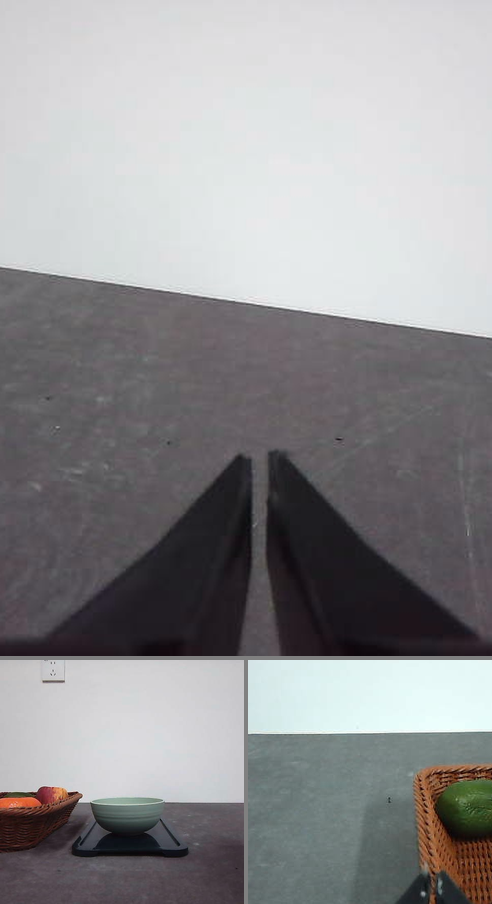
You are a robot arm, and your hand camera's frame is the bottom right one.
Report the depth value at the point at x=383, y=725. Reply in plain English.
=> The camera sees the point at x=383, y=725 at a depth of 75.0 centimetres.
Report the depth value at the point at x=487, y=744. Reply in plain English.
=> The camera sees the point at x=487, y=744 at a depth of 66.4 centimetres.
Report the depth value at the point at x=289, y=854. Reply in plain English.
=> The camera sees the point at x=289, y=854 at a depth of 39.3 centimetres.
Report the depth value at the point at x=315, y=680. Reply in plain English.
=> The camera sees the point at x=315, y=680 at a depth of 72.5 centimetres.
